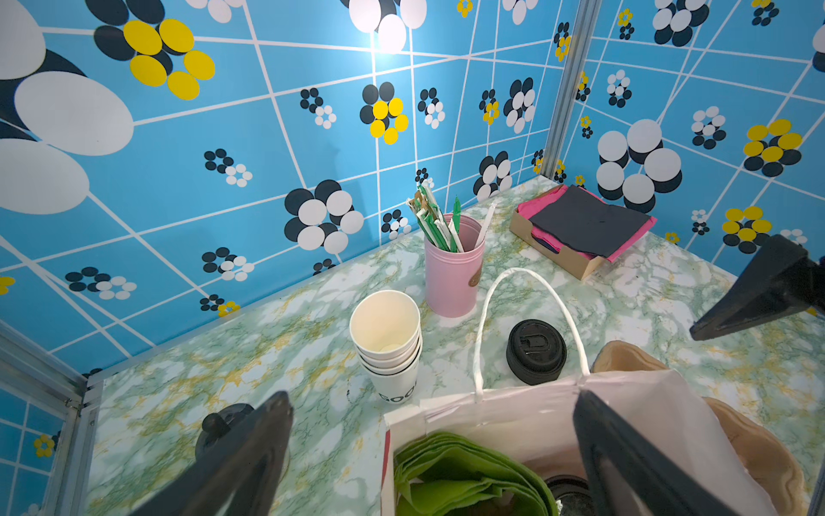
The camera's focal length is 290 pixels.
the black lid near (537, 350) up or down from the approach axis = down
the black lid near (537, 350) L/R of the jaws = right
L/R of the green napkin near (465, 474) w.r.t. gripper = right
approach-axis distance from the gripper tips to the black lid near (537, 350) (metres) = 0.265
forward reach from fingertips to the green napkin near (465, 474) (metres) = 0.055
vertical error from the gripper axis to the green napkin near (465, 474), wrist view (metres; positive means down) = 0.151
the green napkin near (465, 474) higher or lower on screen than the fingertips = lower
